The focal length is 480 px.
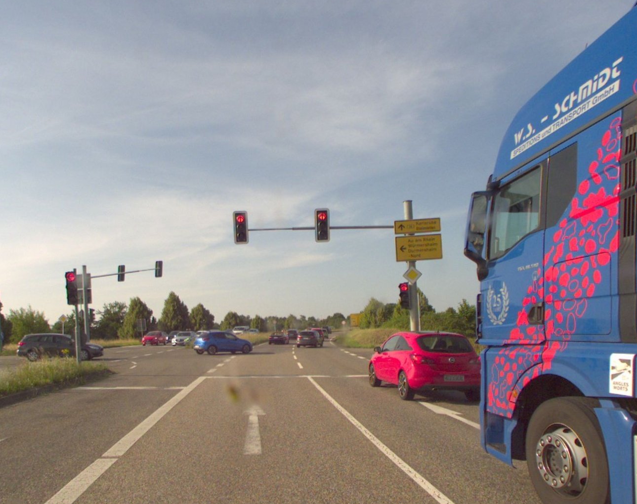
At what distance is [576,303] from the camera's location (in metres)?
3.89

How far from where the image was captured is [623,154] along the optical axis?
366 cm

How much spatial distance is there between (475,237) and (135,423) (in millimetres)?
5853

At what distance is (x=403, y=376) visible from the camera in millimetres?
10359

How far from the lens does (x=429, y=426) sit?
24.7 ft

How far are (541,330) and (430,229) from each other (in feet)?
59.3

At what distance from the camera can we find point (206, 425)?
7288mm

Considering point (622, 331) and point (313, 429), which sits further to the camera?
point (313, 429)

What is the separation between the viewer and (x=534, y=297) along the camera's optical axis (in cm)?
439

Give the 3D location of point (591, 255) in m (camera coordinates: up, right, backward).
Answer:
(-0.06, 1.90, -3.80)

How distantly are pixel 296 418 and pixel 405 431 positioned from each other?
6.06 ft

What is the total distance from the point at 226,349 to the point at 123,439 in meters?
23.7

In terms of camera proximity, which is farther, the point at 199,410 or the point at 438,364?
the point at 438,364

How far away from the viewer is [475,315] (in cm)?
549

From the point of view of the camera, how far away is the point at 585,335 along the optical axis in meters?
3.77

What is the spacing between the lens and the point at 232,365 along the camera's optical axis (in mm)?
19889

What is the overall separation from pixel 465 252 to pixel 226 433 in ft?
13.3

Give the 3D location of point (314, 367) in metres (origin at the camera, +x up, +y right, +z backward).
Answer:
(-4.65, -0.24, -19.38)

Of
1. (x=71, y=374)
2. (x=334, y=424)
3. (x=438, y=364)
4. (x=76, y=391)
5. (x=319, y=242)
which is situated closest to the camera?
(x=334, y=424)

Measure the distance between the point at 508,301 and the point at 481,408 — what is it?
47.4 inches

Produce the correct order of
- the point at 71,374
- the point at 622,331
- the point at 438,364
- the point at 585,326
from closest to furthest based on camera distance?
the point at 622,331 → the point at 585,326 → the point at 438,364 → the point at 71,374

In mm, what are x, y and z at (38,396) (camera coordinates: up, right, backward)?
(-3372, -6775, -10358)
